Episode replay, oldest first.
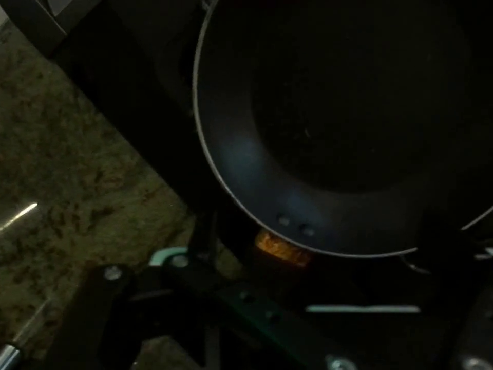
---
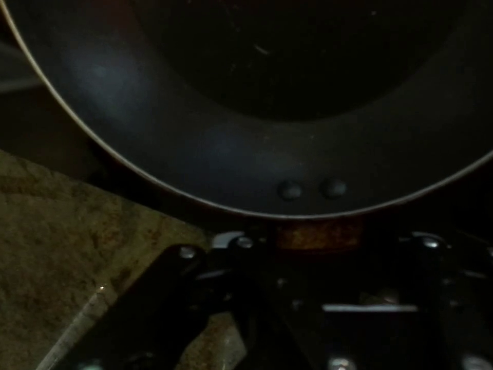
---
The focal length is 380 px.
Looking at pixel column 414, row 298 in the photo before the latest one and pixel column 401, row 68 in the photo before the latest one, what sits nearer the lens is pixel column 401, row 68 in the photo before the latest one.
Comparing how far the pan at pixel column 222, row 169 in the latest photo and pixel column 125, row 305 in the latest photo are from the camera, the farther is the pan at pixel column 222, row 169 in the latest photo.
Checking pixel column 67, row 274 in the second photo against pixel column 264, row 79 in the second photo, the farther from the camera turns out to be pixel column 67, row 274 in the second photo.
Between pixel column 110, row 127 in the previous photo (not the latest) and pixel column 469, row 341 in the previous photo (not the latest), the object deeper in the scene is pixel column 110, row 127 in the previous photo (not the latest).
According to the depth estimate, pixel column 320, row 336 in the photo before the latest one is 3.0 in from the camera.
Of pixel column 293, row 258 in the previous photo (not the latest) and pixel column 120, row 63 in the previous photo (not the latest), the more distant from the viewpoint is pixel column 120, row 63 in the previous photo (not the latest).
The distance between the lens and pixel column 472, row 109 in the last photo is 5.3 in.
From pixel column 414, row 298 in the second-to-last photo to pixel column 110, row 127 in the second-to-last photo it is 11.7 in.
